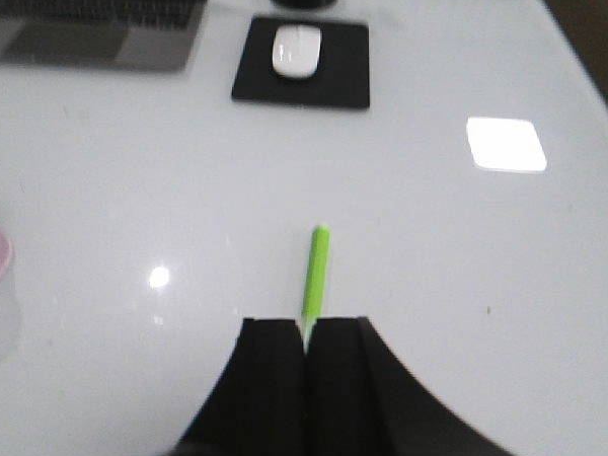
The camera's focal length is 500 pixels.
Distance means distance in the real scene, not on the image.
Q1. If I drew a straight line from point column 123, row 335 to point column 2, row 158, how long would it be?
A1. About 243 mm.

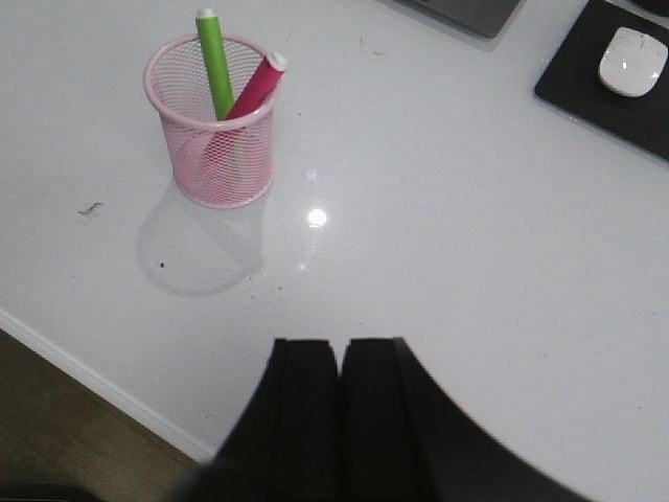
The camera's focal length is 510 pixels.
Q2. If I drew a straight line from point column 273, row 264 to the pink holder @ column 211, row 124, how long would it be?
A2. About 117 mm.

